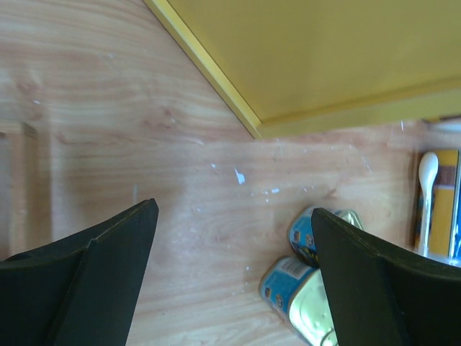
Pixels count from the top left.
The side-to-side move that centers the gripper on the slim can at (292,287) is 0.050 metres right.
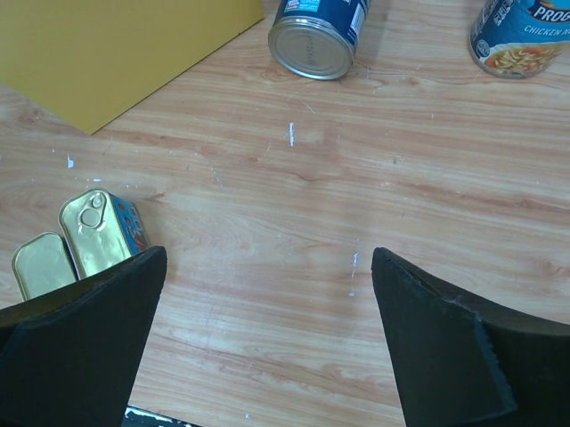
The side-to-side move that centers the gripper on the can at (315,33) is 0.035 metres right.
